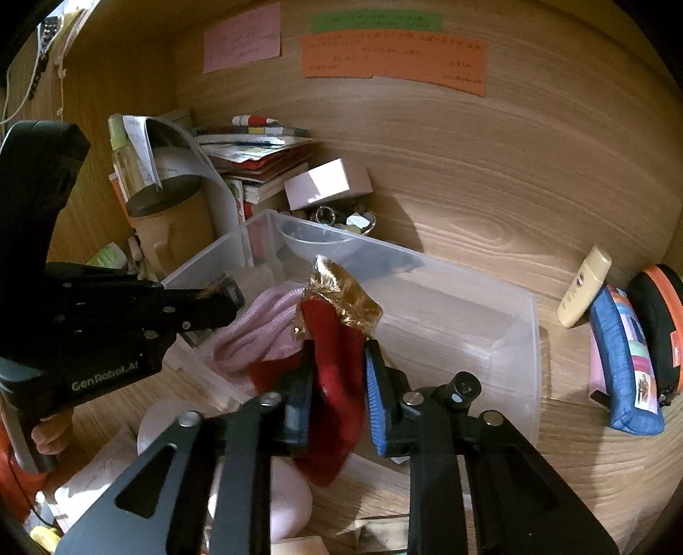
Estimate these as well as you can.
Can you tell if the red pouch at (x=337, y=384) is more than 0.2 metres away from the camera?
No
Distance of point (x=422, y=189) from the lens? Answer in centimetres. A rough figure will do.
27
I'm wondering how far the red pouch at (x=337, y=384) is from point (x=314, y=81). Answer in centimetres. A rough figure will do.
31
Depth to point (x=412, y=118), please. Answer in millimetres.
230
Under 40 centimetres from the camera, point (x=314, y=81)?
Yes
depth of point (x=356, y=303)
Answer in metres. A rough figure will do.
0.12
